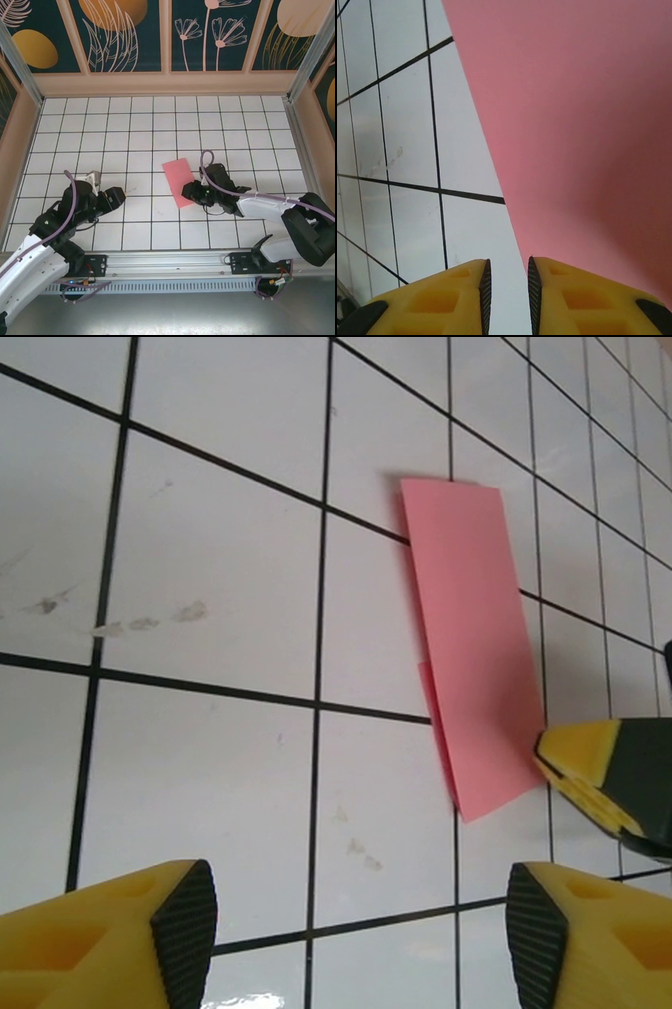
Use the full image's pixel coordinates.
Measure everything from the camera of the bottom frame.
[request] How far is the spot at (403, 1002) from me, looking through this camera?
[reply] About 27.3 cm.
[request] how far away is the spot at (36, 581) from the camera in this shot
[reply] About 19.7 cm.
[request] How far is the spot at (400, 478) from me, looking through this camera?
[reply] About 32.8 cm.
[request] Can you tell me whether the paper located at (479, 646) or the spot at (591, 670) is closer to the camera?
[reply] The paper located at (479, 646).
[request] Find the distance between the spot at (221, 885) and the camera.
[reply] About 22.4 cm.
